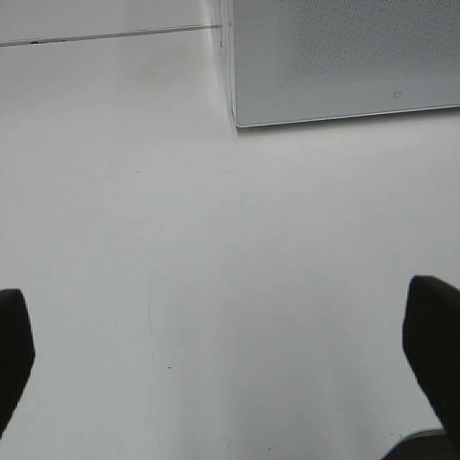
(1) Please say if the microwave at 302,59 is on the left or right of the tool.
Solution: right
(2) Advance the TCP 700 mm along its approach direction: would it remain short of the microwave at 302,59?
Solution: No.
